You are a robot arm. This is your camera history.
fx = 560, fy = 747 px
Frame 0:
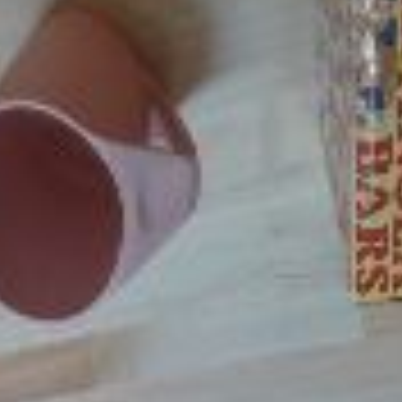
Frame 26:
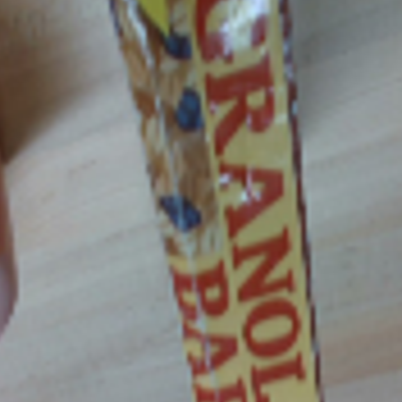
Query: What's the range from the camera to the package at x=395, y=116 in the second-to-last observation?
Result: 21.1 cm
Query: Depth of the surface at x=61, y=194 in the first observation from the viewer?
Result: 32.0 cm
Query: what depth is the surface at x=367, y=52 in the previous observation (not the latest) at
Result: 20.5 cm
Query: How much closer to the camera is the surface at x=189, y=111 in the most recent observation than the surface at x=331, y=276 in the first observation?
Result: 25.5 cm
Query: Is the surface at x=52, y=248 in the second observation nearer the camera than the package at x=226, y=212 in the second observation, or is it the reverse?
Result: The package at x=226, y=212 in the second observation
